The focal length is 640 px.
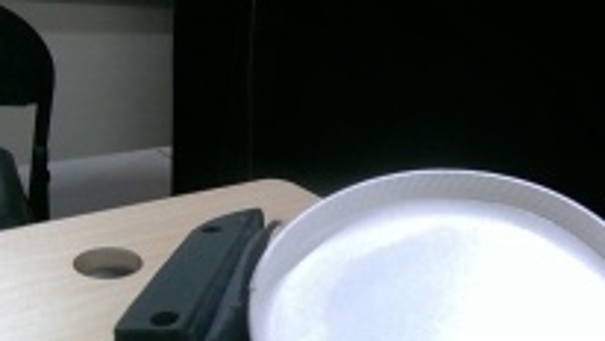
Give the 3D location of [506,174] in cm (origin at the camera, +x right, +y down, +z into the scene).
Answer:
(38.6, 0.8, 116.8)

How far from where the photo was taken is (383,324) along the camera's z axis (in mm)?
86

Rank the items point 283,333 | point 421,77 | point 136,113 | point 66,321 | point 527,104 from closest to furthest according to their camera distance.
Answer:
point 283,333 → point 66,321 → point 527,104 → point 421,77 → point 136,113

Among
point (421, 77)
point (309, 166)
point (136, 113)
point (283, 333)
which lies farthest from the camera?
point (136, 113)

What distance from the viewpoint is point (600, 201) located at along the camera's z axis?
41.04 inches

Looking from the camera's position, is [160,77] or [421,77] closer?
[421,77]

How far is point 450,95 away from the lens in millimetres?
1238

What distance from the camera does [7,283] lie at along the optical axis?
466mm

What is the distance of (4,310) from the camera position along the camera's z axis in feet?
1.431

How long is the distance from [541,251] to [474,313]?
1.6cm

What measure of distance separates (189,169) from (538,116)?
86.1 cm

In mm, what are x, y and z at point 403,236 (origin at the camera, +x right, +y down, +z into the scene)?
(16, 11, 101)

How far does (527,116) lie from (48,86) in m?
0.786

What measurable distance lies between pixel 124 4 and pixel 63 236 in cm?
125.2

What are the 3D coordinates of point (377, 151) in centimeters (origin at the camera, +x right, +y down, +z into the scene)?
(16.7, -4.0, 139.5)

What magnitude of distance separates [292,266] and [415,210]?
0.025 metres

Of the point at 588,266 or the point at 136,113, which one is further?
the point at 136,113

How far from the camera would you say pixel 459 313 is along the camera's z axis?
0.282 ft

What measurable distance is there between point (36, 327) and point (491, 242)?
0.391m

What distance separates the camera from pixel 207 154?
161.7cm

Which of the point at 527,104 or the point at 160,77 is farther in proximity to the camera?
the point at 160,77

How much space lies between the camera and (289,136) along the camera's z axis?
159.4cm

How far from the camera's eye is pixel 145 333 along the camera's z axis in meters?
0.071
